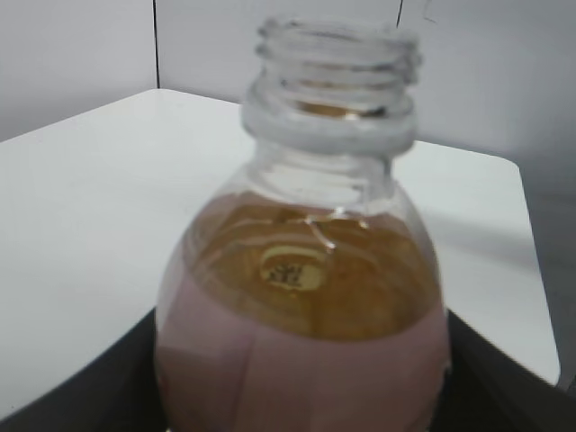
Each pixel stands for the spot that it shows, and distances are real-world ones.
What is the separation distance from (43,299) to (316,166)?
0.286 metres

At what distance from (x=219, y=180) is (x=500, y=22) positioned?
0.368 meters

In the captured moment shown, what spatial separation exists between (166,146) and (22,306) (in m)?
0.269

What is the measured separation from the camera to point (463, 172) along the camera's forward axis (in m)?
0.516

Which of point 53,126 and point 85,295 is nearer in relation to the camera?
point 85,295

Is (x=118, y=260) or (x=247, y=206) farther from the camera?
(x=247, y=206)

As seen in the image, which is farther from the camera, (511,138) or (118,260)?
(511,138)

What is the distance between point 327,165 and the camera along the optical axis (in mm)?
479

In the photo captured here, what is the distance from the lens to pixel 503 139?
0.558 meters

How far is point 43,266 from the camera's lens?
313mm

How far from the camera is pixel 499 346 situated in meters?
0.289

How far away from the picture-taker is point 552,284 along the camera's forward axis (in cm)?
60.3

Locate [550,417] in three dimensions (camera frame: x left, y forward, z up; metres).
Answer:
(-0.039, 0.067, -0.032)

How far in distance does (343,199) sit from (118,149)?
255 mm

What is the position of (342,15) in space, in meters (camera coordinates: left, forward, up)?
(-0.070, 0.574, 0.239)

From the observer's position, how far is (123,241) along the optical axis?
347 millimetres

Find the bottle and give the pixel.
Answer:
(306, 298)

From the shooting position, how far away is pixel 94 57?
0.613 meters
